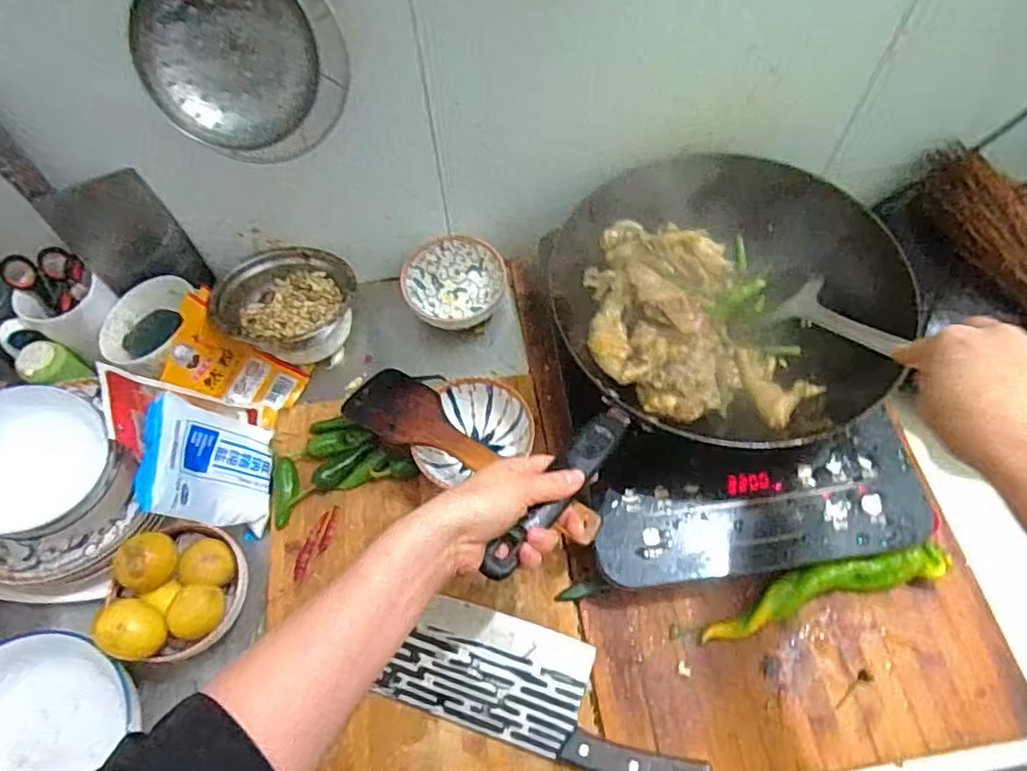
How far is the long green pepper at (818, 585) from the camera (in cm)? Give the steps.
Edges: (699, 634), (949, 558)
Physical size ≈ 23.1 cm
Size in pixels = √((949 − 699)² + (634 − 558)²) = 261 px
Focal length ≈ 620 px
Depth = focal length × physical size ÷ size in pixels = 620 × 23.1 ÷ 261 = 54.9 cm
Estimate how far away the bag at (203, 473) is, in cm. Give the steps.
Edges: (141, 448), (271, 478)
Physical size ≈ 12.5 cm
Size in pixels = √((271 − 141)² + (478 − 448)²) = 133 px
Depth = focal length × physical size ÷ size in pixels = 620 × 12.5 ÷ 133 = 58.3 cm
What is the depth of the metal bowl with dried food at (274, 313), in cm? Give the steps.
Edges: (210, 304), (354, 304)
Physical size ≈ 16.0 cm
Size in pixels = 354 − 210 = 144 px
Depth = focal length × physical size ÷ size in pixels = 620 × 16.0 ÷ 144 = 68.9 cm
